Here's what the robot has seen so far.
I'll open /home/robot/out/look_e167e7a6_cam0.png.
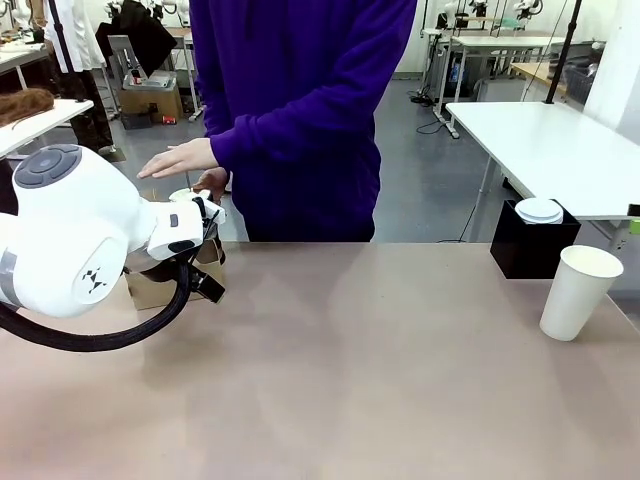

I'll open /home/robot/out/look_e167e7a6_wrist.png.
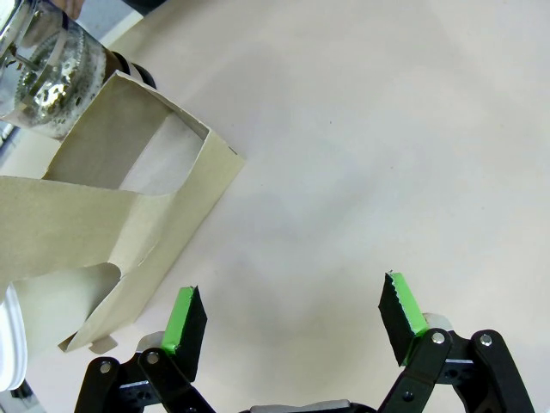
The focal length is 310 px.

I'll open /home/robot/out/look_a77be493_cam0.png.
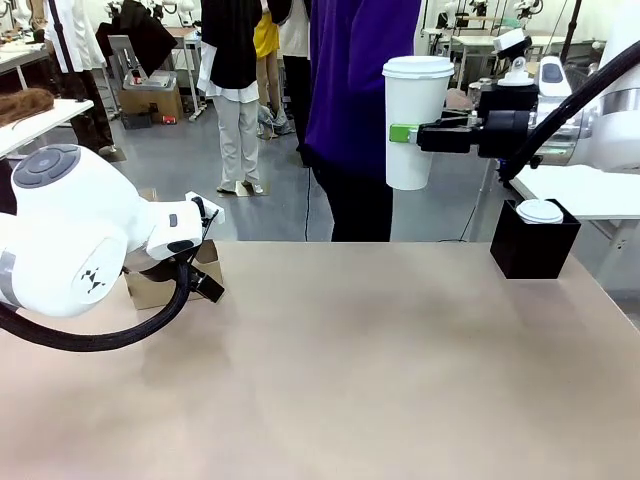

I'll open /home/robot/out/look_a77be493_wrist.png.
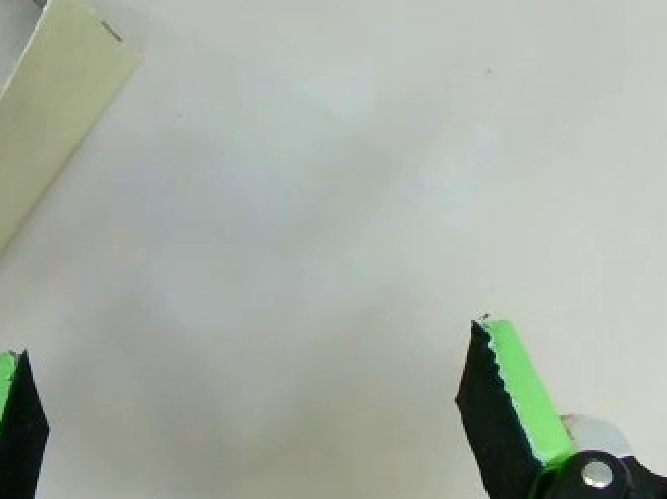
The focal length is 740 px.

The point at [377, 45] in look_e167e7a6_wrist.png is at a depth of 0.239 meters.
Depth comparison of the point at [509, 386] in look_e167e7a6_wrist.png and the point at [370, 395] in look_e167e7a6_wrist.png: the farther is the point at [370, 395] in look_e167e7a6_wrist.png.
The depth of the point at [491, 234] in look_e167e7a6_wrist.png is 0.215 meters.
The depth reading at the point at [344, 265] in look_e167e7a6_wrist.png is 0.233 meters.
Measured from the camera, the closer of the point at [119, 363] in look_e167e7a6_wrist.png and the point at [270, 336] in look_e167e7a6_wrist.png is the point at [119, 363] in look_e167e7a6_wrist.png.
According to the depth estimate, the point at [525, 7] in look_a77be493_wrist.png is 0.238 meters from the camera.
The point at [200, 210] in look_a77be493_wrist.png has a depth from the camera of 0.240 meters.
